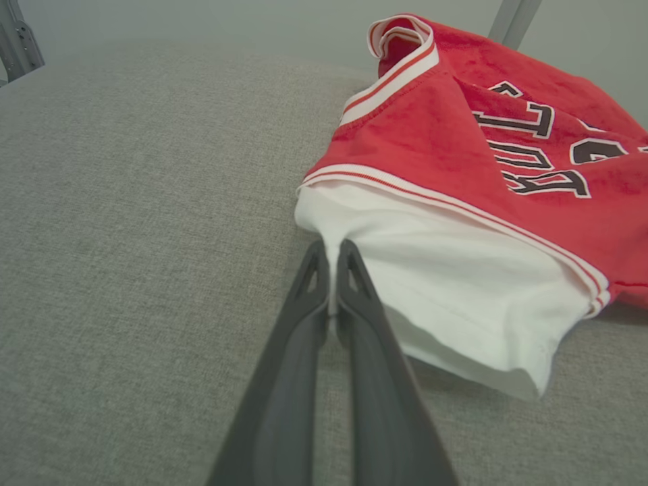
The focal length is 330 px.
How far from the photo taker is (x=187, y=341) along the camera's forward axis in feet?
0.47

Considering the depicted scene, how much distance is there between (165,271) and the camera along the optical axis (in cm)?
16.0

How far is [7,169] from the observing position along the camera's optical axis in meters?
0.19

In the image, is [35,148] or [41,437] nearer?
[41,437]

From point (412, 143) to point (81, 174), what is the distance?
0.20m

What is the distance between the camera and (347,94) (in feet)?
0.99

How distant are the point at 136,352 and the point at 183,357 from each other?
2.0 cm

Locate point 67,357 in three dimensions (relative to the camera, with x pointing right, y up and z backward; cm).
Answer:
(-10.6, -4.7, -13.3)

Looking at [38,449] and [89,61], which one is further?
[89,61]

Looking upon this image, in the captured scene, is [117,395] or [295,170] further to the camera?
[295,170]

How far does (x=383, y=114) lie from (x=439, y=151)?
45 millimetres

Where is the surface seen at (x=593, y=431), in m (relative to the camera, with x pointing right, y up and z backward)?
(0.117, -0.082, -0.140)

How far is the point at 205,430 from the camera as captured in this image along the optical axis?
0.13 metres

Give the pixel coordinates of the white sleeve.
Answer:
(465, 283)

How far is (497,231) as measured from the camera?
146 millimetres

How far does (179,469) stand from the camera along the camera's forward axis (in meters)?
0.12

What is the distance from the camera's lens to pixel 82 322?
14.1 cm
